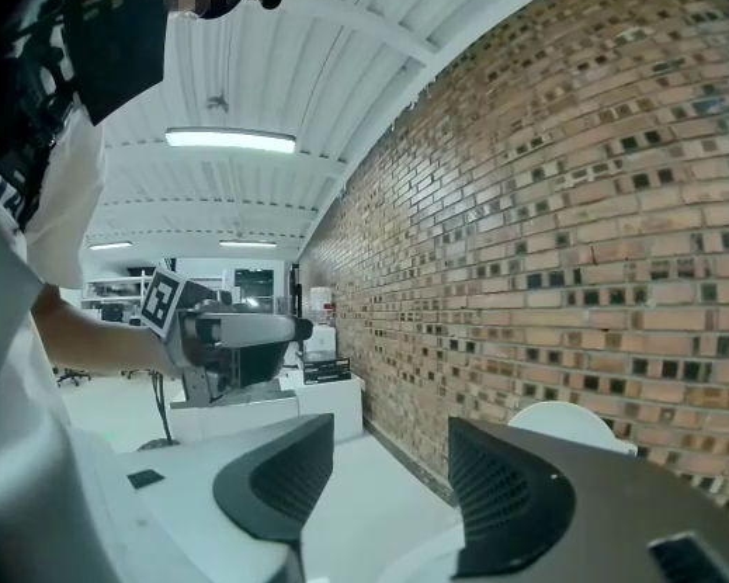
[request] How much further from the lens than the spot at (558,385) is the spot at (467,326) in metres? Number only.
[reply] 0.362
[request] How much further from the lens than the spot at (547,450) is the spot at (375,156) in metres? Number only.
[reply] 1.629
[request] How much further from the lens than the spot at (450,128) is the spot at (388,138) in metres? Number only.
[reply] 0.571
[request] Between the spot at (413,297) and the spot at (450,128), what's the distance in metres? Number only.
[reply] 0.933
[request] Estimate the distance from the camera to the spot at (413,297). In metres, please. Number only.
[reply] 1.157
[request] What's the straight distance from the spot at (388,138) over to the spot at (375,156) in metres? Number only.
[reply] 0.214
